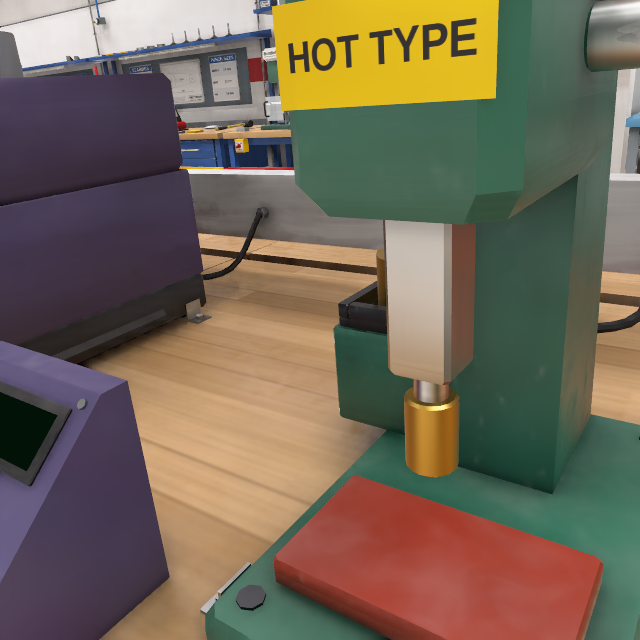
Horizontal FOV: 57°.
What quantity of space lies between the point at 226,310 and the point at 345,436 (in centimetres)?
32.6

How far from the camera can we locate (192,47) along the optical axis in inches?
190.70

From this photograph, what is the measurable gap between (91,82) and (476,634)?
0.54 m

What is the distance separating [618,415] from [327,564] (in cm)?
27.9

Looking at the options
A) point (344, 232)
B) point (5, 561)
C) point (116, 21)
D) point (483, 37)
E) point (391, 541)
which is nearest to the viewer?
point (483, 37)

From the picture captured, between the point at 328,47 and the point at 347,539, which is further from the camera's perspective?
the point at 347,539

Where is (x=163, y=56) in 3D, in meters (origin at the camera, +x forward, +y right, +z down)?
(5.398, -1.423, -2.397)

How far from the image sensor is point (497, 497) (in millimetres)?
327

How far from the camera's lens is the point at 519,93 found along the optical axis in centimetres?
15.7

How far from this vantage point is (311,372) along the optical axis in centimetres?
54.6

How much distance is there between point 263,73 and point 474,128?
5.09 metres

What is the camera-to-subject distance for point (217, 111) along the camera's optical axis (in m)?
5.17

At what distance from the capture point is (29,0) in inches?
243.24

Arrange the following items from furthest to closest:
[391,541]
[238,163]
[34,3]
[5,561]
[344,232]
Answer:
[34,3] > [238,163] > [344,232] > [391,541] > [5,561]

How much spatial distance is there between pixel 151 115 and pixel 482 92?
0.53 m

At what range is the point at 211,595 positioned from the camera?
0.31 metres

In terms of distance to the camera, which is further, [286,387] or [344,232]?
[344,232]

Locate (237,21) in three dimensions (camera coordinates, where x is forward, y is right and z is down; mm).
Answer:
(4821, -670, -2425)

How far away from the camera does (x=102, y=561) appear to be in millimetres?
284

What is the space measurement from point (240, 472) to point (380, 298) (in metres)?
0.15

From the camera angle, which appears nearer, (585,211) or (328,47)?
(328,47)

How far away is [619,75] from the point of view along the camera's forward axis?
3.08m

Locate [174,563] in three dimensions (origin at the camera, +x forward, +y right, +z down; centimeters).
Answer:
(33.4, -8.2, 13.7)
